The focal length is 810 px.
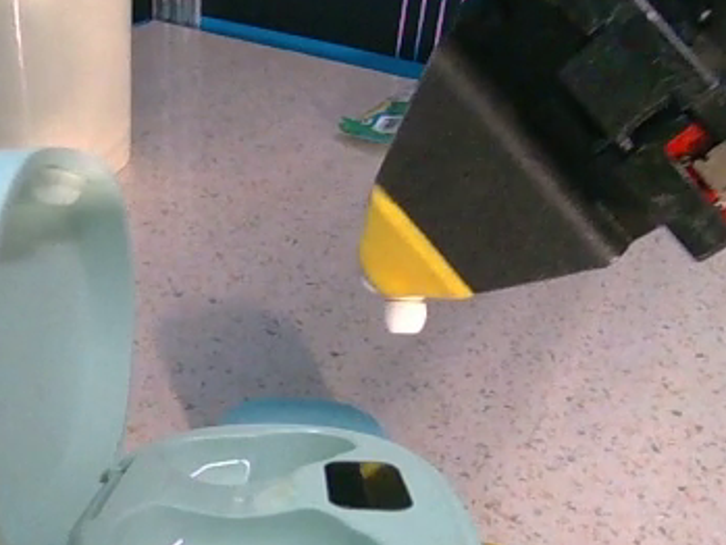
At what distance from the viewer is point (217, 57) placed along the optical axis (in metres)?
0.717

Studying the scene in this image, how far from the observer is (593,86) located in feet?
0.479

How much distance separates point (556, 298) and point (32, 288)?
0.365 metres

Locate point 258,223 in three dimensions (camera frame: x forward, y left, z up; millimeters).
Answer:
(454, 59, 27)

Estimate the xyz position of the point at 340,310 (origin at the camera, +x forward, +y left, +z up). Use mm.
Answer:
(388, 12, -18)

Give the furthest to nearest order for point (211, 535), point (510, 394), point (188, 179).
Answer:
1. point (188, 179)
2. point (510, 394)
3. point (211, 535)

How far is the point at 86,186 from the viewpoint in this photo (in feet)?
0.279

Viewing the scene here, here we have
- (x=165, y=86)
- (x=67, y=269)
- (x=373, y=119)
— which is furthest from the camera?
(x=165, y=86)

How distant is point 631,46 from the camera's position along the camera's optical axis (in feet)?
0.463

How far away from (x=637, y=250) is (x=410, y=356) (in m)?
0.181

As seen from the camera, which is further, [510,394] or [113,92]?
[113,92]

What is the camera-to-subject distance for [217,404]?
12.55 inches

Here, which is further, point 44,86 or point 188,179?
point 188,179

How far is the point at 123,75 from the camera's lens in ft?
1.544

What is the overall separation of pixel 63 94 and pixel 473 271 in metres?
0.300

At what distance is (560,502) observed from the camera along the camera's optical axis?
0.298 metres

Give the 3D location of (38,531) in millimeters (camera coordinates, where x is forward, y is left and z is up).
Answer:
(68, 29, -23)

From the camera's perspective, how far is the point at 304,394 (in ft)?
1.091

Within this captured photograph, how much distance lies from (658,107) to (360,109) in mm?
499

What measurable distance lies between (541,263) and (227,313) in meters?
0.218

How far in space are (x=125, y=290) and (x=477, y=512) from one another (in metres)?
0.217

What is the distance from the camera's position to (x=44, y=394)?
0.080 metres
